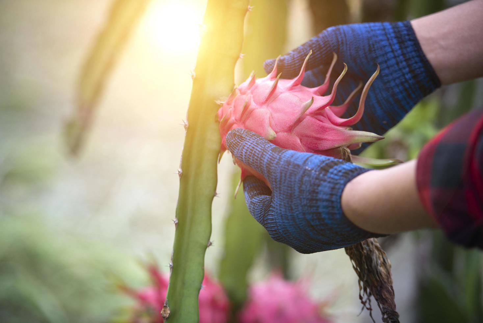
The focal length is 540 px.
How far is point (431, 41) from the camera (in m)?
0.521
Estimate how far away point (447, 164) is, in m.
0.317
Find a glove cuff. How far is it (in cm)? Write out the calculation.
Position in the image: (414, 61)
Endpoints: (398, 22), (428, 94)
Size in the image = sqrt((428 - 398)^2 + (94 - 22)^2) = 78 px
True size ≈ 7.5 cm
Depth = focal length * true size / size in the image = 540 * 7.5 / 78 = 51.9 cm
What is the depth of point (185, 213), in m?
0.452
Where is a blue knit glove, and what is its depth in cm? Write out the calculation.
Position in the image: (361, 65)
Endpoints: (265, 62), (439, 85)
Size in the image = sqrt((439 - 265)^2 + (85 - 62)^2) = 176 px
True size ≈ 17.0 cm
Depth = focal length * true size / size in the image = 540 * 17.0 / 176 = 52.2 cm
